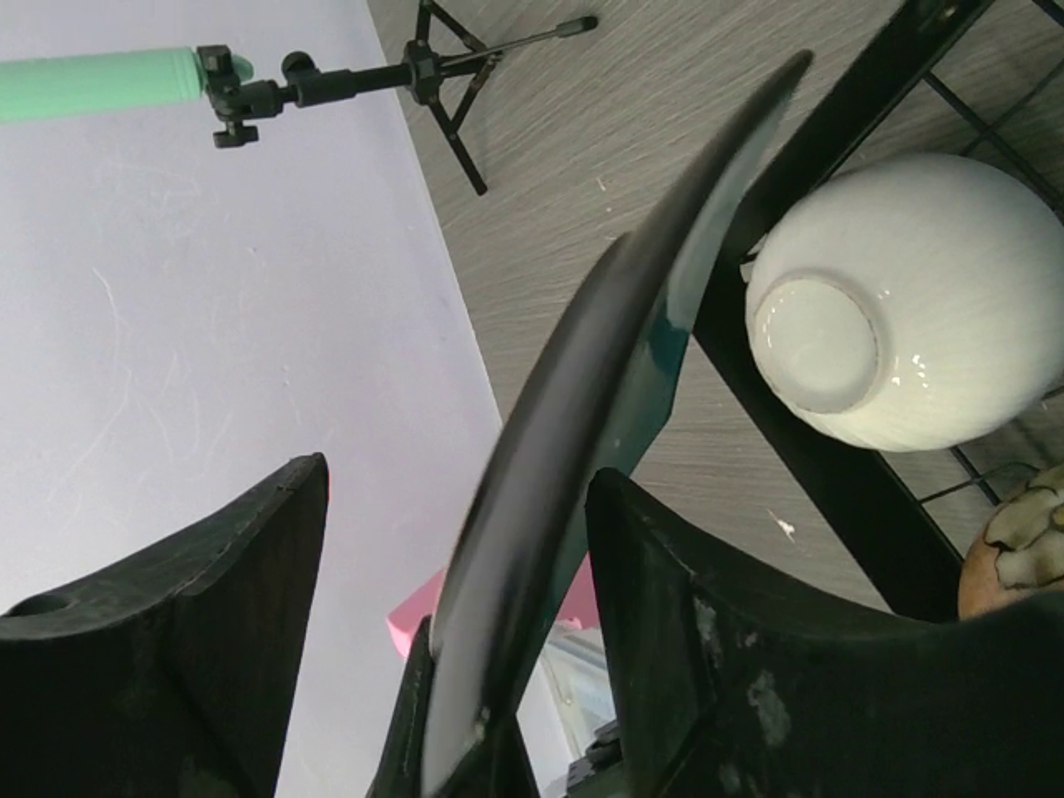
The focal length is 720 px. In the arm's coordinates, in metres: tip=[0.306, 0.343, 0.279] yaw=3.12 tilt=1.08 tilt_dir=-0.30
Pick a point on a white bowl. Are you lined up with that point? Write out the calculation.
White bowl: pixel (916, 290)
Where the gripper would land if lowered vertically: (1019, 271)
Offset right in the picture ≈ -0.016 m
Offset up in the picture ≈ -0.007 m
Picture right, in the arm's axes = (cos(yaw), sin(yaw)) = (cos(3.12), sin(3.12)) = (-1.000, 0.022)
Picture up, in the arm's axes = (-sin(yaw), cos(yaw)) = (-0.022, -1.000)
Move = offset right * picture right + offset up * picture up = -0.016 * (-1.000, 0.022) + (-0.007) * (-0.022, -1.000) = (0.016, 0.007) m
Goal = tip + move = (0.306, 0.343) + (0.016, 0.007) = (0.322, 0.350) m
Distance to move = sqrt(0.016^2 + 0.007^2) = 0.017 m
Lined up (within 0.02 m)? 0.017 < 0.02, so yes
